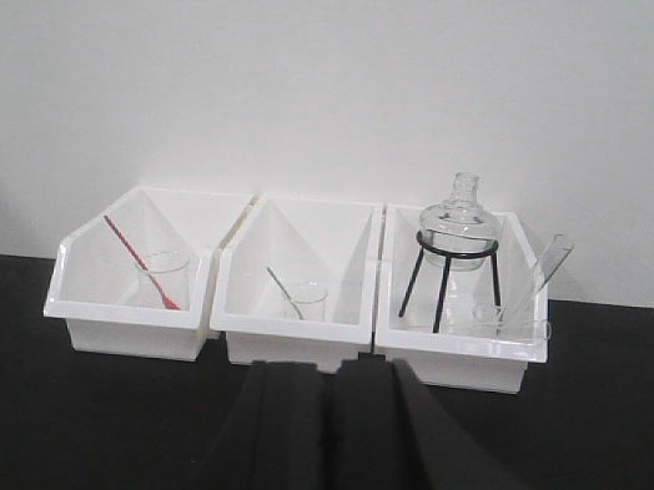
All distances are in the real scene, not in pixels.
Question: Compute the norm of the vector from the spot at (653, 354) to the spot at (527, 454).
Answer: 240 mm

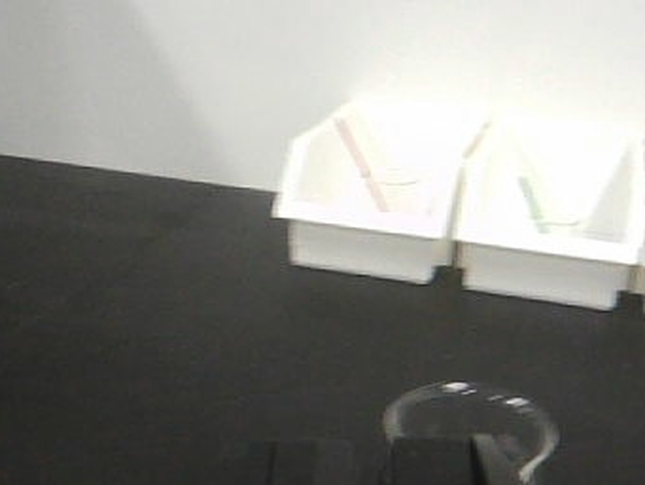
Question: Compute the norm of the vector from the spot at (511, 163) to the spot at (282, 467).
Answer: 886 mm

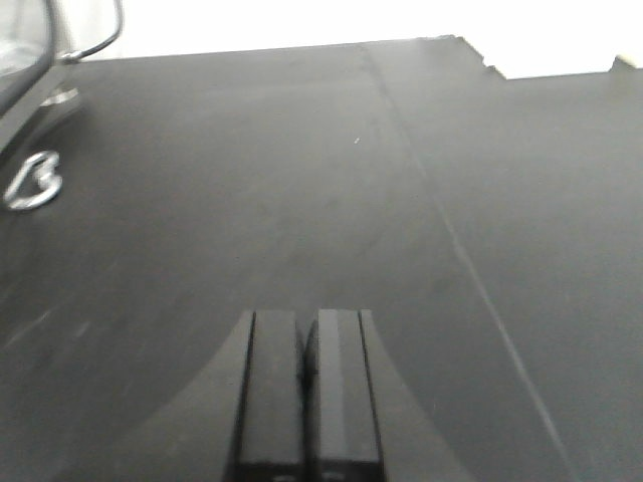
Question: Compute the norm of the vector from the spot at (182, 278) to the spot at (152, 135).
Answer: 253 mm

